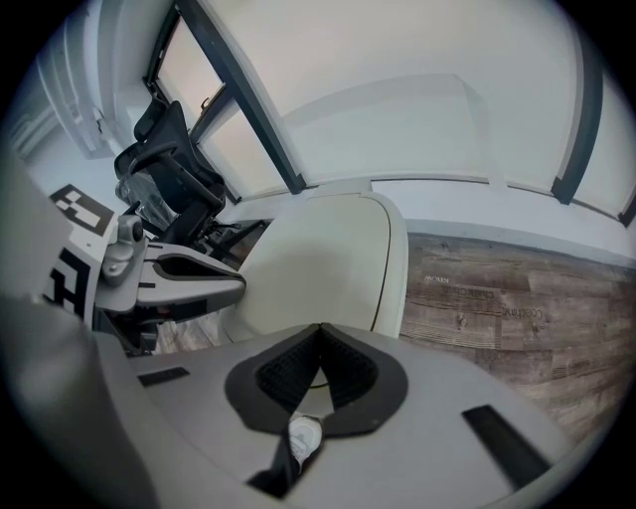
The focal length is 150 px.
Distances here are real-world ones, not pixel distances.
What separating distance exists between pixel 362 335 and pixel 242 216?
1388 mm

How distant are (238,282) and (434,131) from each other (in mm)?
894

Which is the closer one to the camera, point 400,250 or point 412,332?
point 400,250

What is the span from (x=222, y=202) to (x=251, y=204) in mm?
648

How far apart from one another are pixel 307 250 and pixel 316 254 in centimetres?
1.4

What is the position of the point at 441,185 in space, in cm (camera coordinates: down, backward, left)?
(-31.9, -57.5, -59.2)

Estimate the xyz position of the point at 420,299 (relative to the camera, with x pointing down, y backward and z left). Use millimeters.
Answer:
(157, -416, -324)

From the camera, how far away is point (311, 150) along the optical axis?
818 millimetres

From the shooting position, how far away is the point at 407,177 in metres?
0.69

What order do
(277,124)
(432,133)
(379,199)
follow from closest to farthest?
(379,199)
(432,133)
(277,124)

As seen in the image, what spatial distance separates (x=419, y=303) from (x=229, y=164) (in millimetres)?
1685

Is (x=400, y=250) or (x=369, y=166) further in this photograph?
(x=369, y=166)

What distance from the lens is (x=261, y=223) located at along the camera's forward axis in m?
0.99

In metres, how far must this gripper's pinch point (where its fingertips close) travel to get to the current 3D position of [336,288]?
0.04

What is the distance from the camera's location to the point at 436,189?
1.876 feet

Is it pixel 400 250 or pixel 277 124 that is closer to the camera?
pixel 400 250

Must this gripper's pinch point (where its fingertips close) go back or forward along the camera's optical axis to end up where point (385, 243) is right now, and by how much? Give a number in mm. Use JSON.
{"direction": "forward", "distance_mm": 34}

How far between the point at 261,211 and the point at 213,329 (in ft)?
2.88

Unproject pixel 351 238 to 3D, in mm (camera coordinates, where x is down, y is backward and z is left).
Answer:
(-14, -155, -33)

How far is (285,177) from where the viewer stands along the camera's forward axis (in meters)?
0.95

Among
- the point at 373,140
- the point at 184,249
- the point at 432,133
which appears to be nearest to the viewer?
the point at 184,249

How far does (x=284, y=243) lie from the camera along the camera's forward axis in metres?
0.19

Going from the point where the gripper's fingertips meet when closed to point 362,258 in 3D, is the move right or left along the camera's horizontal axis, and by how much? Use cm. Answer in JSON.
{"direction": "right", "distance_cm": 4.8}

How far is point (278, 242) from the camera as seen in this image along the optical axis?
195mm

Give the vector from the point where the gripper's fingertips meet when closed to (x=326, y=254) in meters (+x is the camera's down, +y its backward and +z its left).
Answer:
(-0.050, -0.049, -0.014)

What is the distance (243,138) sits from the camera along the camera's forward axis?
875mm

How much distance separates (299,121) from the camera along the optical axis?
0.68 metres
